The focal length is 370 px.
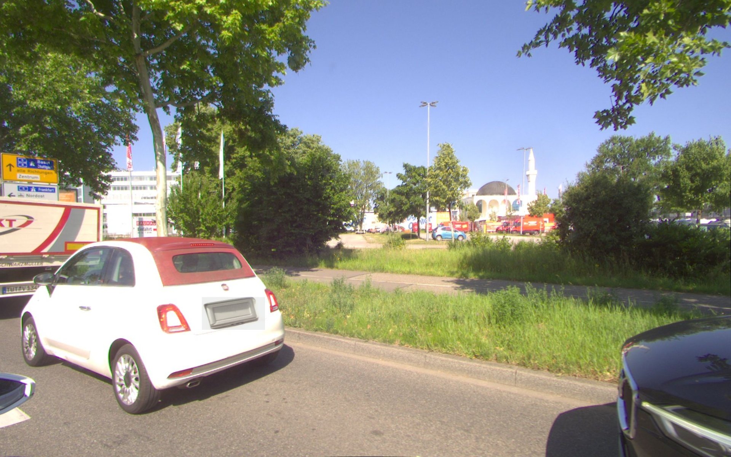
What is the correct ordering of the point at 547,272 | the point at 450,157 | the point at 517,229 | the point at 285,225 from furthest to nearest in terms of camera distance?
the point at 517,229, the point at 450,157, the point at 285,225, the point at 547,272

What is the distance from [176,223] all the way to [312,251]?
10331mm

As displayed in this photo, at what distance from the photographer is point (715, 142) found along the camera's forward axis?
25.2 metres

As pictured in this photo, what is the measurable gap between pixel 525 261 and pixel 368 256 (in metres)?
6.14

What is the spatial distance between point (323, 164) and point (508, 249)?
9.15 metres

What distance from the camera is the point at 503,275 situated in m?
11.8

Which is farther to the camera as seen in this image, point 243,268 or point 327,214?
point 327,214

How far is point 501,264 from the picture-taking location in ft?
41.6

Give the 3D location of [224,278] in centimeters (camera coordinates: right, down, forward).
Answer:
(-145, 42, 382)

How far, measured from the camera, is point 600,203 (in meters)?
11.6

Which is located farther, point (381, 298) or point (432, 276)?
point (432, 276)

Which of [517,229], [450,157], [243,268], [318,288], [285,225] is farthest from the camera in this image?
[517,229]

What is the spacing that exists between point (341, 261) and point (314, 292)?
6990 mm

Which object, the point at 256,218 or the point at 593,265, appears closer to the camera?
the point at 593,265

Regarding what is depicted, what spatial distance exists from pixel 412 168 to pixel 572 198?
26.2 m

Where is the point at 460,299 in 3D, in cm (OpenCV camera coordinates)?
(172, 112, 682)

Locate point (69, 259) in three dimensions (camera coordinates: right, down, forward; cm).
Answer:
(-339, 27, 426)

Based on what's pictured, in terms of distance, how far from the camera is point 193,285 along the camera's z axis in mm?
3544

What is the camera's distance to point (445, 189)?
70.3 feet

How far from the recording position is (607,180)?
11820 millimetres

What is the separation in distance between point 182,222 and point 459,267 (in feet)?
57.8

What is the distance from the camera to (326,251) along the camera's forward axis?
749 inches

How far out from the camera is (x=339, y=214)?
59.0 ft
